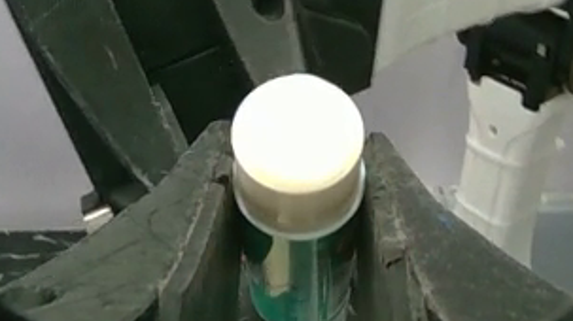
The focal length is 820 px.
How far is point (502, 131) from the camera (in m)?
0.574
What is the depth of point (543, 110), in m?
0.551
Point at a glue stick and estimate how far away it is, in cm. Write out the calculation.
Pixel: (295, 121)
Endpoints: (243, 212), (354, 212)
Size in pixels = 354 − 243 = 111 px
Physical size ≈ 1.5 cm
Distance from the camera = focal length × physical size ÷ size in pixels = 820 × 1.5 ÷ 111 = 11.1 cm
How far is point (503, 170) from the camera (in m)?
0.586
